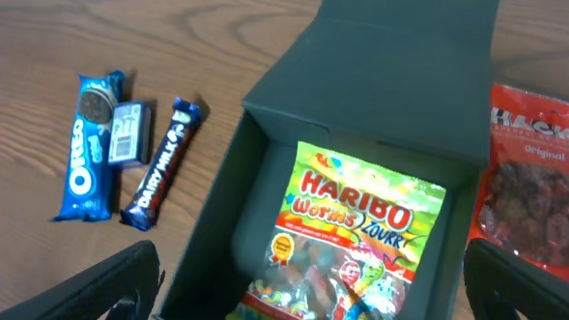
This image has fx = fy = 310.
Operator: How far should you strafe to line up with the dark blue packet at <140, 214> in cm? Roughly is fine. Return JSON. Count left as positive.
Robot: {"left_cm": 17}
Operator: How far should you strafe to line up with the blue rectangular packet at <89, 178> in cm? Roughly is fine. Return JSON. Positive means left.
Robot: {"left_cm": 24}
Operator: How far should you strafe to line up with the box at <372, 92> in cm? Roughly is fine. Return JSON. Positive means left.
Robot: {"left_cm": -6}
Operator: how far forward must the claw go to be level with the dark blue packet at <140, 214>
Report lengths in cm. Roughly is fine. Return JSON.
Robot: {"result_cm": 19}
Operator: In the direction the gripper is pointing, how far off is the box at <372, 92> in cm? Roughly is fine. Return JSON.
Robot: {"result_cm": 21}
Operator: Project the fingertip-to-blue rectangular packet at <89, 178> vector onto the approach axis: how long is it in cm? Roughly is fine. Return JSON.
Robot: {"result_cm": 22}
